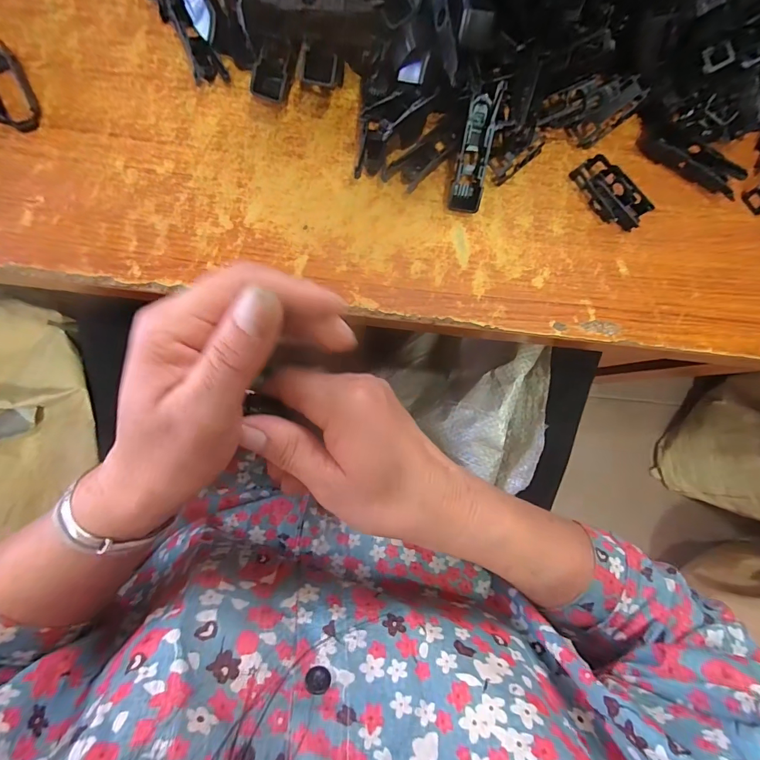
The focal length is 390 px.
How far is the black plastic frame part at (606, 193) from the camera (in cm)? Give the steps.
Endpoints: (580, 163), (638, 227)
True span ≈ 5.4 cm
Span in pixels = √((638 − 580)² + (227 − 163)²) = 86 px
Depth = focal length × true span ÷ span in pixels = 390 × 5.4 ÷ 86 = 24.5 cm
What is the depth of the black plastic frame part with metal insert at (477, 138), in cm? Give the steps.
Endpoints: (495, 81), (464, 213)
True span ≈ 8.0 cm
Span in pixels = √((495 − 464)² + (213 − 81)²) = 136 px
Depth = focal length × true span ÷ span in pixels = 390 × 8.0 ÷ 136 = 22.9 cm
